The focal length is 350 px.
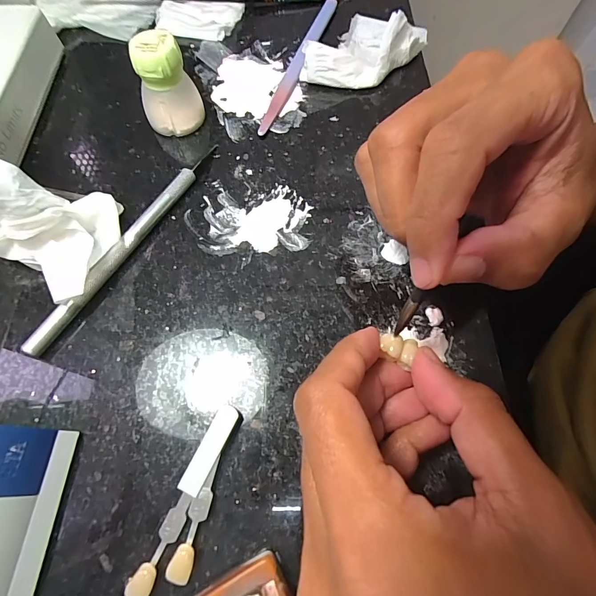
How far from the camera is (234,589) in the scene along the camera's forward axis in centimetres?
11.1

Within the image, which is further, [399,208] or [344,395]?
[399,208]

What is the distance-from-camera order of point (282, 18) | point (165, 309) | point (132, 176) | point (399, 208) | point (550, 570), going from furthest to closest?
1. point (282, 18)
2. point (132, 176)
3. point (165, 309)
4. point (399, 208)
5. point (550, 570)

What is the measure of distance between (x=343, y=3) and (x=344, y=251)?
0.708 ft

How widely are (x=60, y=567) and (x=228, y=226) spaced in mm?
153

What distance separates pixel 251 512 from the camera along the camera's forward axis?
13.2 cm

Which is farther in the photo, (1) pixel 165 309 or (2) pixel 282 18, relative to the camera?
(2) pixel 282 18

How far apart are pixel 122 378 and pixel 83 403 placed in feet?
0.057

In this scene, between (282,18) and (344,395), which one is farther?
(282,18)

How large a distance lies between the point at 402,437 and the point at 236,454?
65 millimetres

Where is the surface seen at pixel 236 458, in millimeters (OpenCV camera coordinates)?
(-24, 63, 139)

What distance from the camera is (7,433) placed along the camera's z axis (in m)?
0.123

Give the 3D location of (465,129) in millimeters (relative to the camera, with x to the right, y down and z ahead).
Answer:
(48, -48, 100)

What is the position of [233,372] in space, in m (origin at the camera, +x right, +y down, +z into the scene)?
(-0.028, 0.032, 0.153)

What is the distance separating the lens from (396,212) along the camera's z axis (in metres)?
0.122

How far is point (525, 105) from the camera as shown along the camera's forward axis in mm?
104

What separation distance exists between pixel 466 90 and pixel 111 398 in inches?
7.05

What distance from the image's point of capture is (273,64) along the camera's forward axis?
23.3 cm

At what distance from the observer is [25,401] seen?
0.147 meters

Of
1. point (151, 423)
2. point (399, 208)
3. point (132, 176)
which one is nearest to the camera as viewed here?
point (399, 208)

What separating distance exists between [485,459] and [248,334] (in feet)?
0.330

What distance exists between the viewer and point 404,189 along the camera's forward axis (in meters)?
0.118

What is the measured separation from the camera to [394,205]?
122mm
